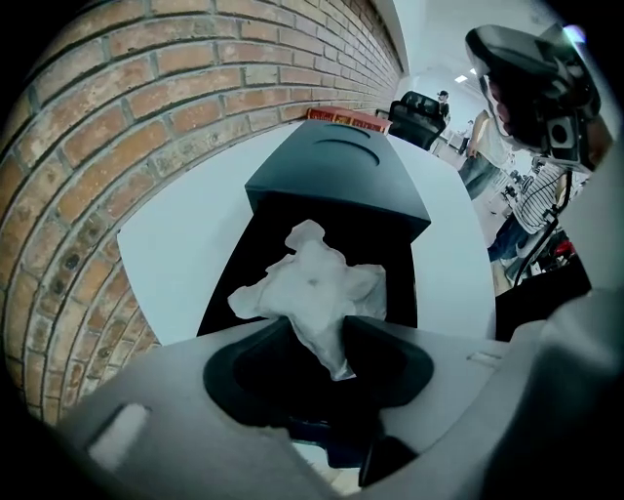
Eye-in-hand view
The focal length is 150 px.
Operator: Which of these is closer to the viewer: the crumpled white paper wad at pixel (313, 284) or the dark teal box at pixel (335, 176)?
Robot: The crumpled white paper wad is closest.
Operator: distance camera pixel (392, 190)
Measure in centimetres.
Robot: About 12cm from the camera.
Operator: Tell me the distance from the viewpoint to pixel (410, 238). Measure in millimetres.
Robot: About 118mm.
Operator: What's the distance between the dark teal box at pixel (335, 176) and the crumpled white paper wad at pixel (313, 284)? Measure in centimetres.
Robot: About 9cm, straight-line.
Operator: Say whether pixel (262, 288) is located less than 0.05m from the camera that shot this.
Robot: no
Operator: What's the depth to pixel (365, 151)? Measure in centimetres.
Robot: It's roughly 16cm from the lens.
